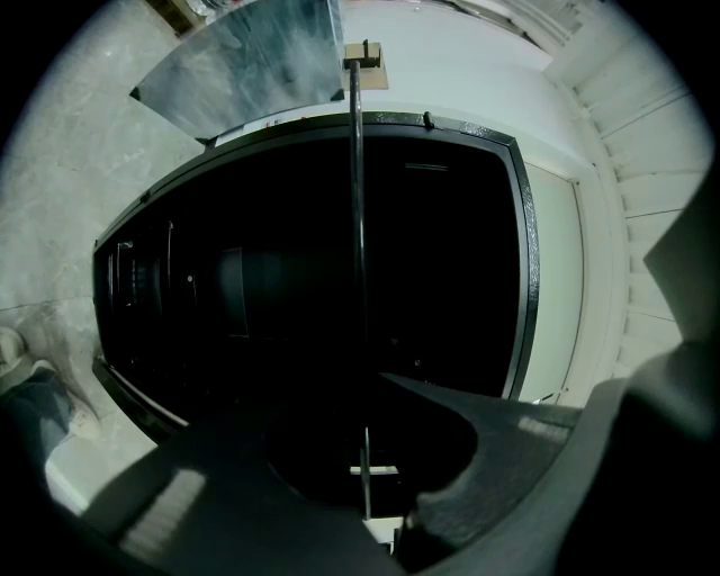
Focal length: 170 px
Query: Which one's nearer, the spot at <245, 290> or the spot at <428, 137>?
Options: the spot at <245, 290> | the spot at <428, 137>
Result: the spot at <428, 137>
Query: Quick sanity check: the spot at <253, 259> more than 30 centimetres out from the camera?
Options: Yes | No
Result: Yes
Query: If I'm looking through this camera, how far away is the spot at <284, 142>?
Options: 12.1 centimetres | 7.7 centimetres
Result: 12.1 centimetres
Query: What's nearer the camera in this picture, the spot at <507, 388> or the spot at <248, 336>?
Options: the spot at <507, 388> | the spot at <248, 336>
Result: the spot at <507, 388>
